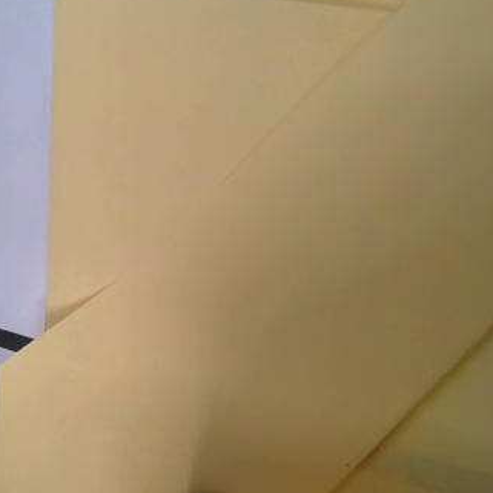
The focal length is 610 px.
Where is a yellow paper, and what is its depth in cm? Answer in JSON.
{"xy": [300, 307], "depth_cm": 7.4}
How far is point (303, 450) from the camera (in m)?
0.078
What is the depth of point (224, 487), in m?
0.088
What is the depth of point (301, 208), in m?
0.071
